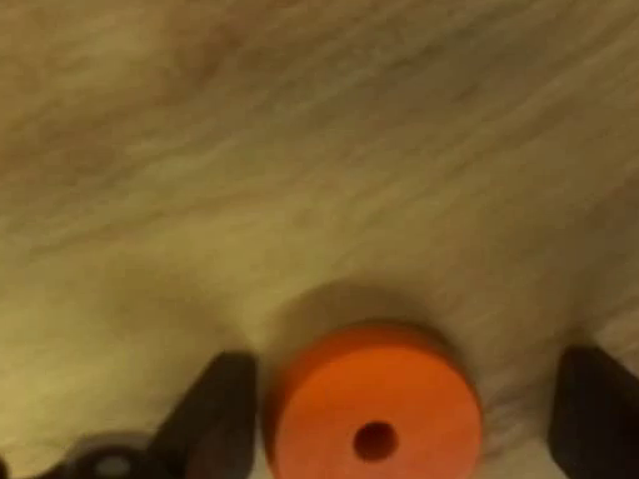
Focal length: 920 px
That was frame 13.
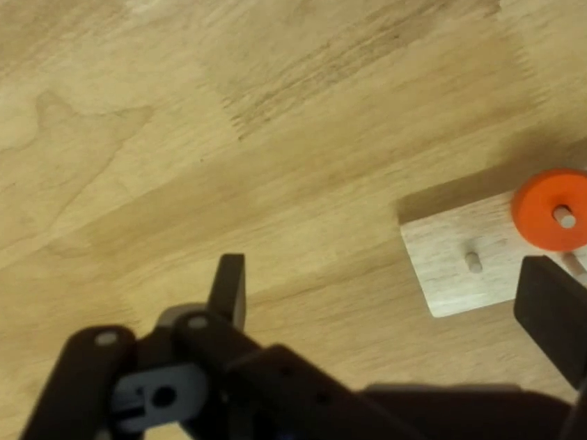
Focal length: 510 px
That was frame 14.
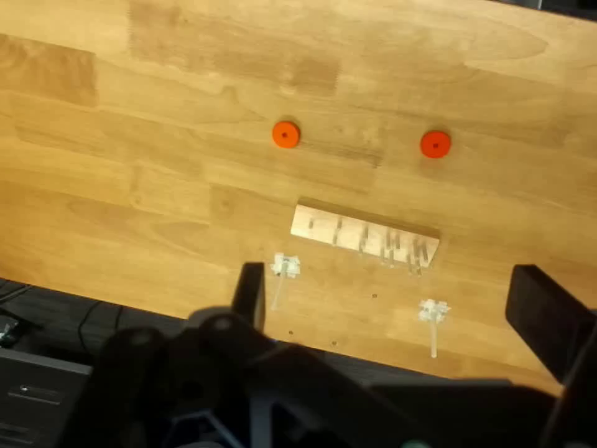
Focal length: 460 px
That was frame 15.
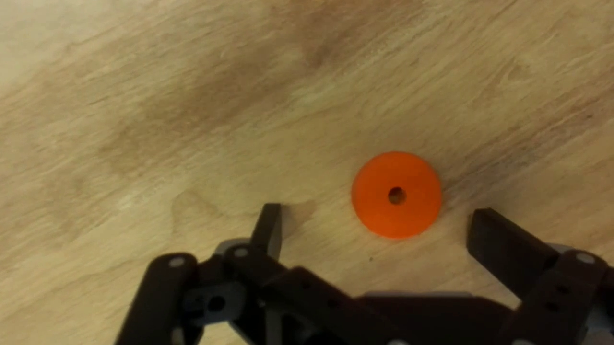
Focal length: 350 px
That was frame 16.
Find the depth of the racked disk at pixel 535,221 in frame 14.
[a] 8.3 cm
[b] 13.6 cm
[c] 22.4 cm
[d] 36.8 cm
c
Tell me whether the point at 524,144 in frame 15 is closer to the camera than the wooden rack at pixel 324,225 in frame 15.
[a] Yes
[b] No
a
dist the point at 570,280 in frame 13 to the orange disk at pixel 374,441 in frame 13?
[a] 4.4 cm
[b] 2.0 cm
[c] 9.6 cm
a
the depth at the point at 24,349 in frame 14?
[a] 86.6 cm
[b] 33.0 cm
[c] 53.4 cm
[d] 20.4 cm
b
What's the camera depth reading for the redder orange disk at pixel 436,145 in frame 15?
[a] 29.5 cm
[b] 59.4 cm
b
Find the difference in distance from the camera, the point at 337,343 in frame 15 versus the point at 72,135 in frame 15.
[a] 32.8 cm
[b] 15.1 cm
b
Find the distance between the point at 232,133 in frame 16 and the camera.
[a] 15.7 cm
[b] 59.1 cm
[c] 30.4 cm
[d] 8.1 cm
a
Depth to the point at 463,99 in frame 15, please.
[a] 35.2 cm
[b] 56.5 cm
b
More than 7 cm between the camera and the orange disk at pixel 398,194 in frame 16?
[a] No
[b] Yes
b
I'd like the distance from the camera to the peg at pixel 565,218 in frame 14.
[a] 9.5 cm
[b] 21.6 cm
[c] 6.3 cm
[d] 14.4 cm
b
